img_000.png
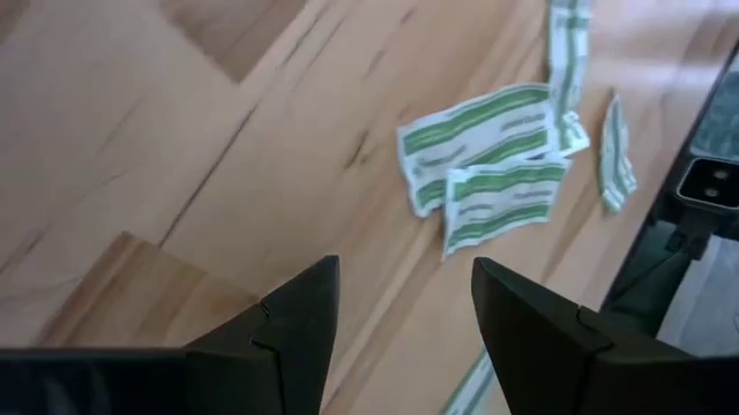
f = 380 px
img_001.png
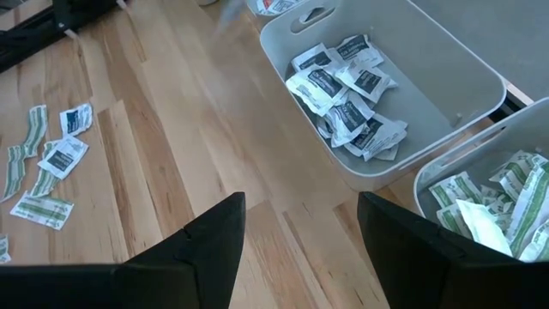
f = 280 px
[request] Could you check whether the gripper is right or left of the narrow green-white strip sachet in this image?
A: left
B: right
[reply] B
